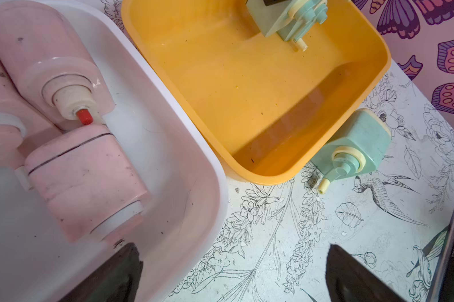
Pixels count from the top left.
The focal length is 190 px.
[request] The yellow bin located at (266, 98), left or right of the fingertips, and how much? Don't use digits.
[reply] Fifty millimetres to the right
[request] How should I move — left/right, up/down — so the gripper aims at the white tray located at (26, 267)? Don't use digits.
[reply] One hundred seventy-four millimetres to the left, seventy millimetres down
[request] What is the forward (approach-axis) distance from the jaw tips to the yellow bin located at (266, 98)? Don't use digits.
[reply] Two hundred twenty-eight millimetres
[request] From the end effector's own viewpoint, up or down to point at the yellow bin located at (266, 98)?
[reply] Up
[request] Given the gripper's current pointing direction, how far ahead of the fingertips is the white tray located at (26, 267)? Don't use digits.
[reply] Thirty-eight millimetres
